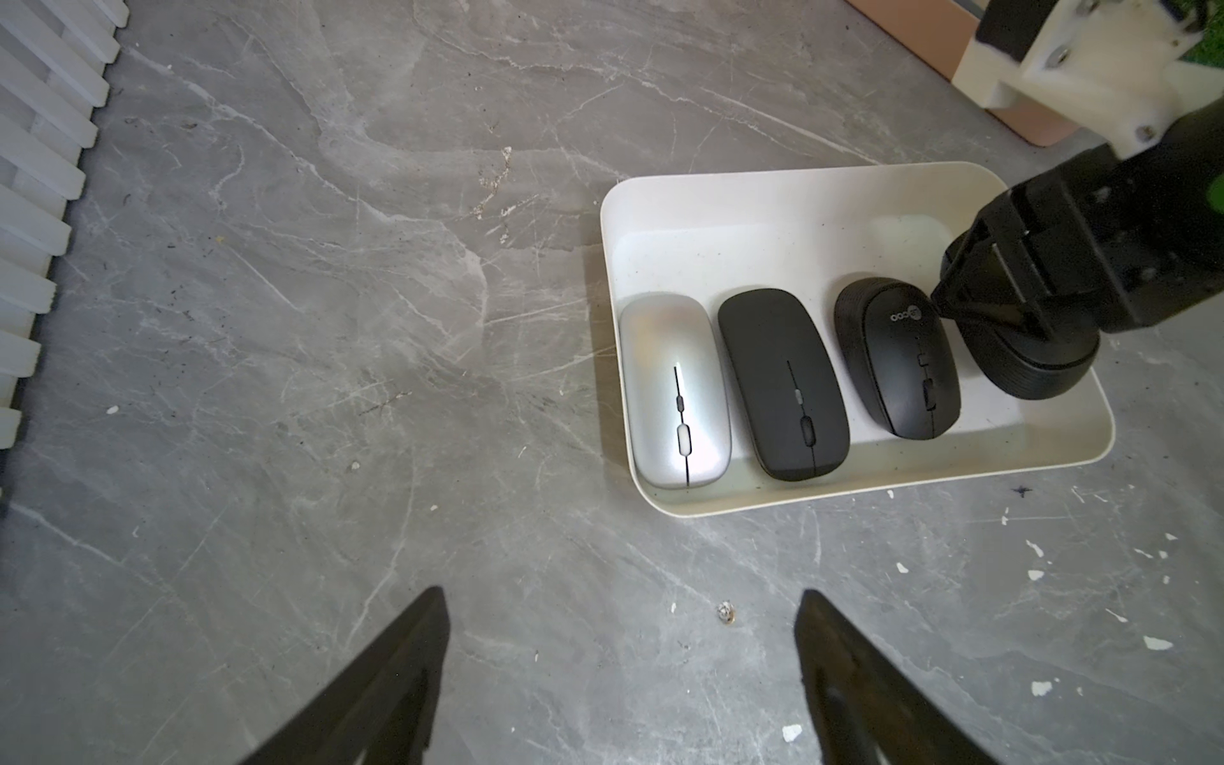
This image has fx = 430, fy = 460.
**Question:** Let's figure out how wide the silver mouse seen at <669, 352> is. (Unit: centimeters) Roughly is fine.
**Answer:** 6 centimeters

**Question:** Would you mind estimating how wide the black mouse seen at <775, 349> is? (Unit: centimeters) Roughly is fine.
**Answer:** 6 centimeters

